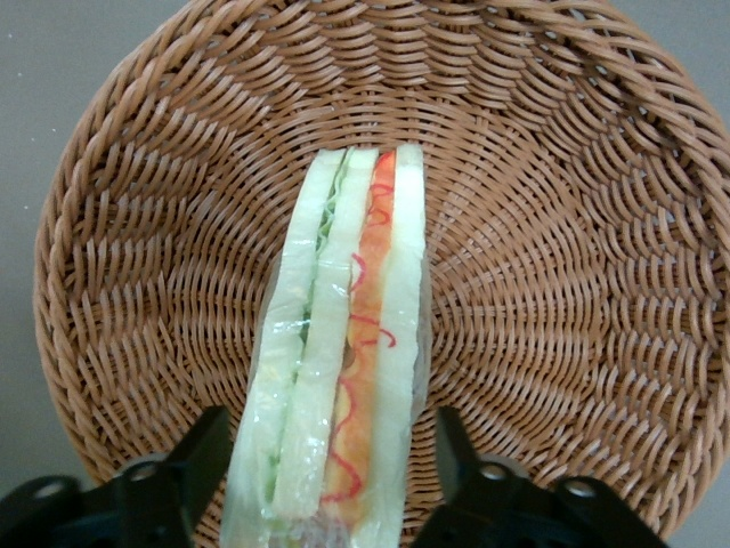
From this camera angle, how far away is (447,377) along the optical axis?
8.79 inches

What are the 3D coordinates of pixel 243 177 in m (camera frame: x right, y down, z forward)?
(-0.058, -0.048, 0.207)

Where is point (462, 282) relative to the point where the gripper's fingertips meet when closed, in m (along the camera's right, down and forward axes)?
(0.057, -0.051, 0.049)

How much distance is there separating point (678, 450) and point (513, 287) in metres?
0.10

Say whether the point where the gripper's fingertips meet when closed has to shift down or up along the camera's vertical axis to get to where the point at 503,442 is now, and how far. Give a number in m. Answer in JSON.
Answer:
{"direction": "down", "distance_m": 0.032}

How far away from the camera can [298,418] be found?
0.12 m

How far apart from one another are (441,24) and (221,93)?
0.302 feet

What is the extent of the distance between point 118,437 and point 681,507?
0.25 m

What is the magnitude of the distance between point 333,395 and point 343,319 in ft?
0.08

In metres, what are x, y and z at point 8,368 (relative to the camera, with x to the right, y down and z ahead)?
(-0.204, 0.050, 0.250)

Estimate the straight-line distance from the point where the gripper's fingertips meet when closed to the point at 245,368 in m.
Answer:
0.08

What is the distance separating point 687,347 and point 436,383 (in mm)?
109

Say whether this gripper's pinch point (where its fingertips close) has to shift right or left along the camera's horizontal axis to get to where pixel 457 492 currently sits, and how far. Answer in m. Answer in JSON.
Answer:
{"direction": "right", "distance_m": 0.033}

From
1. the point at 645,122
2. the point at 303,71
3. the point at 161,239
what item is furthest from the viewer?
the point at 161,239

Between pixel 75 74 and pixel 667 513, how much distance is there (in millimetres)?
338

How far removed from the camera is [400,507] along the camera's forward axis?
12.1 centimetres

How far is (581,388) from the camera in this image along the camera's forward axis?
222mm

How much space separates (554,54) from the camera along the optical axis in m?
0.16

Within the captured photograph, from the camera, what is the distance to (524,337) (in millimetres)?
215

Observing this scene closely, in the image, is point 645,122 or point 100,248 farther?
point 100,248

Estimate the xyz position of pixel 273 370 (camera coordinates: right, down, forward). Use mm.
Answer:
(-28, 27, 133)

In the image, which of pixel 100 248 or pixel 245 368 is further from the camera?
pixel 245 368

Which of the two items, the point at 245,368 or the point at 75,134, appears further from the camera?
the point at 245,368

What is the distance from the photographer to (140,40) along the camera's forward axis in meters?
0.21

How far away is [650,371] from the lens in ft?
0.65

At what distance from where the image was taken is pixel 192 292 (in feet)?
0.73

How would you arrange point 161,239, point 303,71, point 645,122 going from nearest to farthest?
1. point 645,122
2. point 303,71
3. point 161,239
